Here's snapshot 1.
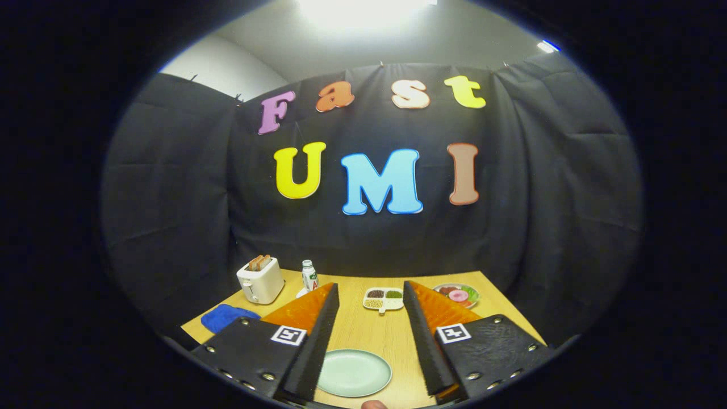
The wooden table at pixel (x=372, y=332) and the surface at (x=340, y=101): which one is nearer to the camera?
wooden table at pixel (x=372, y=332)
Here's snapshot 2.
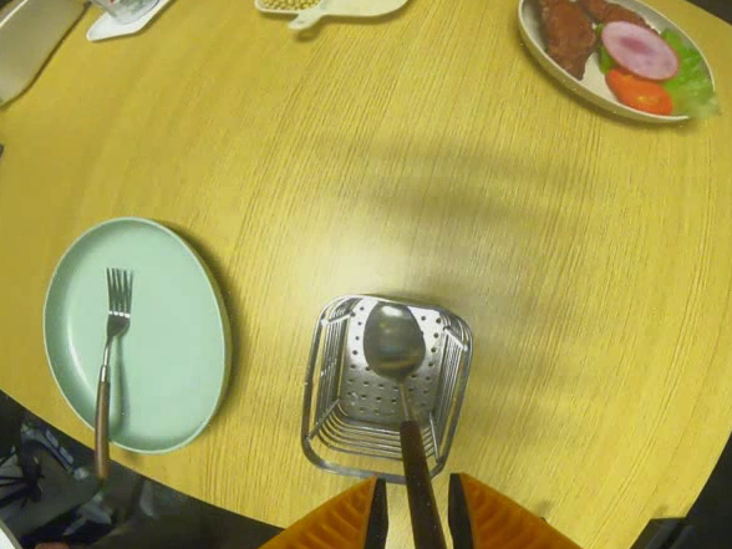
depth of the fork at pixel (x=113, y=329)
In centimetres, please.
31.1
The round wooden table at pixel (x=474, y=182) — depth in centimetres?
29.4
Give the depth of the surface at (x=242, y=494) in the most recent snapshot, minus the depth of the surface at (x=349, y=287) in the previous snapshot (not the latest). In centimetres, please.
-49.7
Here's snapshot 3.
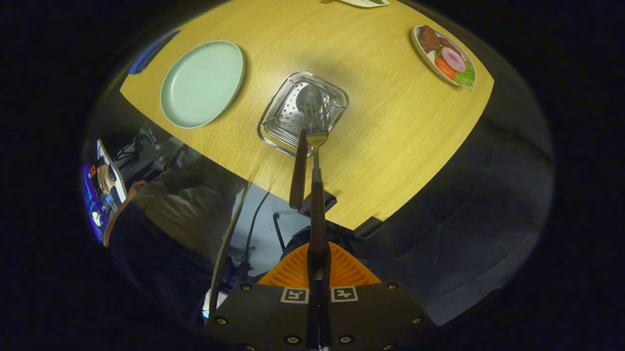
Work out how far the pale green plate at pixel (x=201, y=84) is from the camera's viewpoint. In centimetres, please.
20.4
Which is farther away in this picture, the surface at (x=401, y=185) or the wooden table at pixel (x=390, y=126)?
surface at (x=401, y=185)
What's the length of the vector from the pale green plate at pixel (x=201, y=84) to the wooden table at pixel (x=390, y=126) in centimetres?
37.4
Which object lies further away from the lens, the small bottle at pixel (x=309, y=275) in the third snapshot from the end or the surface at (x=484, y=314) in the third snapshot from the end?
small bottle at pixel (x=309, y=275) in the third snapshot from the end
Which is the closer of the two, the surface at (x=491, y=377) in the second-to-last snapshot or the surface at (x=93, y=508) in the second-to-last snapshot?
surface at (x=491, y=377) in the second-to-last snapshot
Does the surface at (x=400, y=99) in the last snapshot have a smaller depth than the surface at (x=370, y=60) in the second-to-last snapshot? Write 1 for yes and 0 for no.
1
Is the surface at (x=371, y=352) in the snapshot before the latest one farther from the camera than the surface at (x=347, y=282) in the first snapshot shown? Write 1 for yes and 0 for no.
0
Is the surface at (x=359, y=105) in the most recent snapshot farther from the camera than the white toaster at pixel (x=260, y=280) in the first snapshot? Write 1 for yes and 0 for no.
0
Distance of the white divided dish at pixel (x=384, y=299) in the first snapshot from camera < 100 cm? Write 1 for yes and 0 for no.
1
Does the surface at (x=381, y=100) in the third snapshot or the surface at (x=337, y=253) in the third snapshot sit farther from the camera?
surface at (x=381, y=100) in the third snapshot
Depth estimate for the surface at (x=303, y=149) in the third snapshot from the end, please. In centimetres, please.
92.2
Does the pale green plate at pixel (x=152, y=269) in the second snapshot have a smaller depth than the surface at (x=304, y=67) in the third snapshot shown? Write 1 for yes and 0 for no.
0
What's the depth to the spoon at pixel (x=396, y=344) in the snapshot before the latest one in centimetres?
27.3
